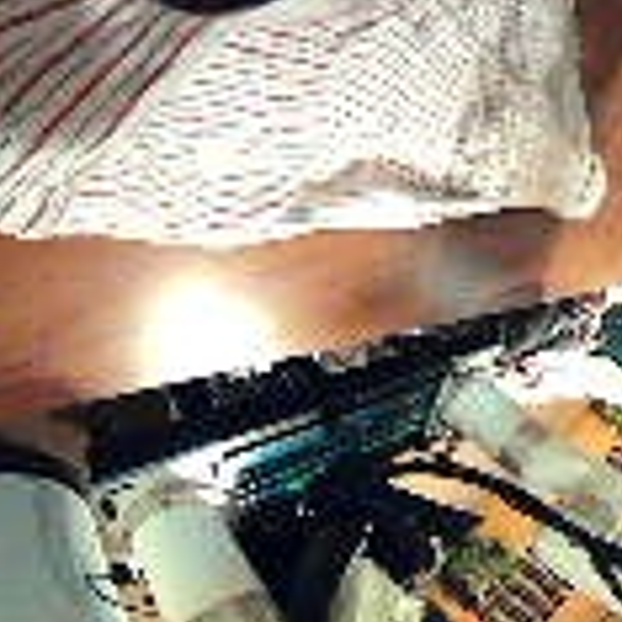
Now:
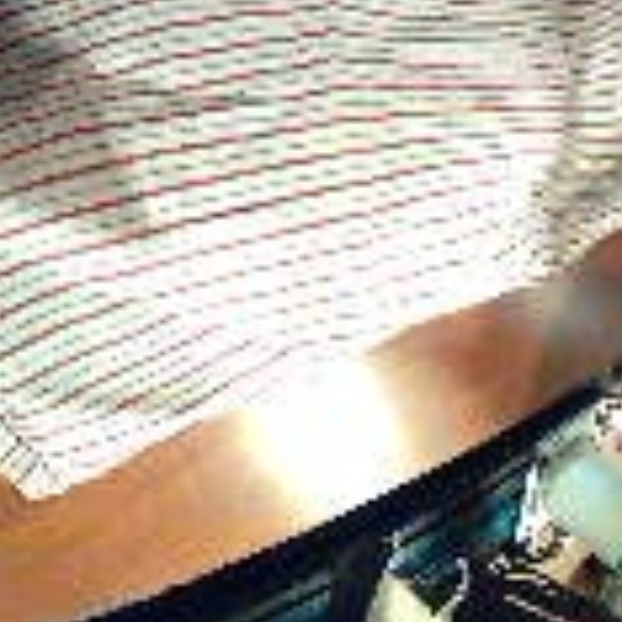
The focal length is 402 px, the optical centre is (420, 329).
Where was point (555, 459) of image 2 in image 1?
[462, 378]
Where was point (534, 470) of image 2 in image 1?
[447, 380]
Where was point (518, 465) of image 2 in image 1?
[440, 370]
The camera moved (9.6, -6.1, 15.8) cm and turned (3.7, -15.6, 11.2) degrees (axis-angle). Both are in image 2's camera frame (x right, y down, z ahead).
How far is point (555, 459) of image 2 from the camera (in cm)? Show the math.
Match in image 1: (462, 378)
Lens distortion: too large to triangulate
Estimated depth: about 40.8 cm
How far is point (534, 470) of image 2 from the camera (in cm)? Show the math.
Match in image 1: (447, 380)
Lens distortion: too large to triangulate
Estimated depth: about 39.5 cm
